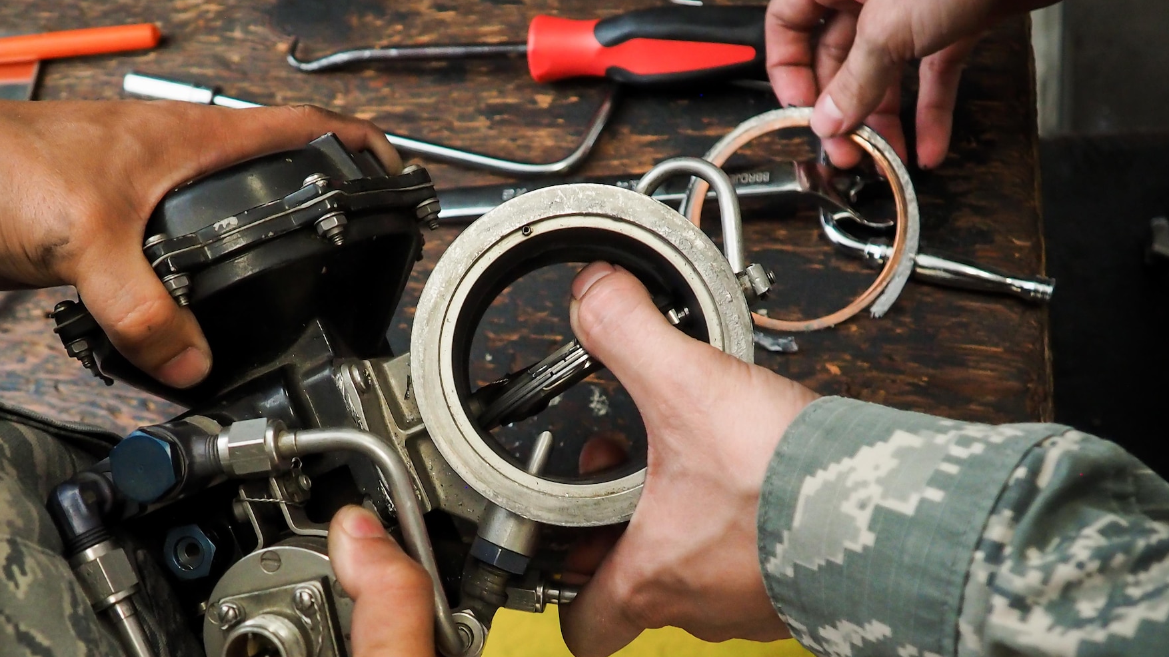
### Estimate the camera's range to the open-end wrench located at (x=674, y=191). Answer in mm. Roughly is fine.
663

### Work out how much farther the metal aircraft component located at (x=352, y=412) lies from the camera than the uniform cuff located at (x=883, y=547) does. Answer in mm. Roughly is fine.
73

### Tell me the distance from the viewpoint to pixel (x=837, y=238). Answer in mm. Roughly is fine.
658

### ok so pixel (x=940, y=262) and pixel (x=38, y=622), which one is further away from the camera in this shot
pixel (x=940, y=262)

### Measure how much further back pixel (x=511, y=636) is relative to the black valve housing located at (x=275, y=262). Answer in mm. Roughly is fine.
508

